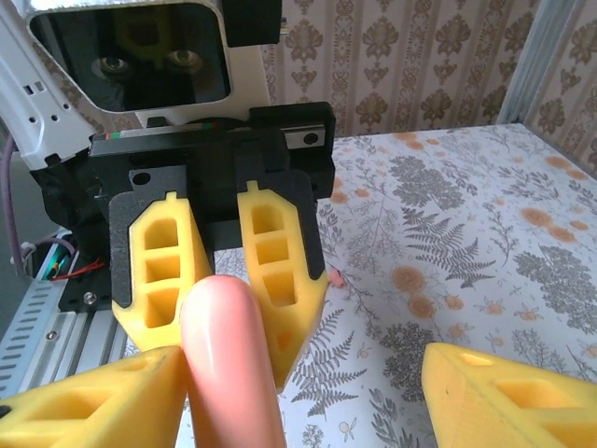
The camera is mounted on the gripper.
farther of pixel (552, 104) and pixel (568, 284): Pixel (552, 104).
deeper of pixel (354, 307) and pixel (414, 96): Pixel (414, 96).
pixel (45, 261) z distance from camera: 46.7 cm.
